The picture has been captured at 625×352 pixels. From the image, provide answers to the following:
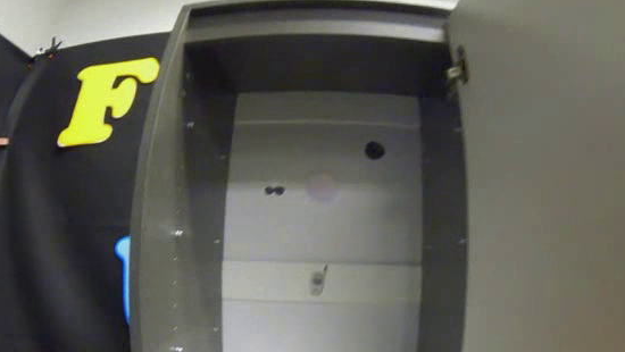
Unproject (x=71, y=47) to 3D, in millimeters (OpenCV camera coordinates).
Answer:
(-778, -545, 950)

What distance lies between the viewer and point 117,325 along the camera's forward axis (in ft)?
2.19

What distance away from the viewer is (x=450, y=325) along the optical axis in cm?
39.3

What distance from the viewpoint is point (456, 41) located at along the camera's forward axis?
422 millimetres

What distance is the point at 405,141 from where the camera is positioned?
2.115 feet

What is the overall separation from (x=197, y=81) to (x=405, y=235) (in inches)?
16.79

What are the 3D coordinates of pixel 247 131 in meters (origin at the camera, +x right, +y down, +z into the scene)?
(-0.117, -0.095, 0.651)

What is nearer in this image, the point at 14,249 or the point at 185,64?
the point at 185,64

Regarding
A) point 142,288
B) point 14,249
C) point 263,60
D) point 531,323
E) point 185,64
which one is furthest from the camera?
point 14,249

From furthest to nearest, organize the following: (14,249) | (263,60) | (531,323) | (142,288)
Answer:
(14,249) → (263,60) → (142,288) → (531,323)

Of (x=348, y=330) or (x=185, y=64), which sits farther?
(x=348, y=330)

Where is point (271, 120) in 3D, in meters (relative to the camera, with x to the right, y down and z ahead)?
(-0.075, -0.116, 0.657)

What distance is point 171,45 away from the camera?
0.41 metres

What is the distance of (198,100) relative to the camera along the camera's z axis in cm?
49.1

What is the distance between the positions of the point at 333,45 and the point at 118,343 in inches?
31.06

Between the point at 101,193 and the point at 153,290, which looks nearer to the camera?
the point at 153,290

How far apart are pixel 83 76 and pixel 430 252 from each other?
41.53 inches

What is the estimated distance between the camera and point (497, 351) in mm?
263

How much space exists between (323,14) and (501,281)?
0.42 metres

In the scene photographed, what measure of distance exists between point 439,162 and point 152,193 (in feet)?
1.29

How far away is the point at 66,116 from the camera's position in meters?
0.85

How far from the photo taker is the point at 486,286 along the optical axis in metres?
0.31

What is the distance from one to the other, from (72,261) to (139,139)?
1.216 ft
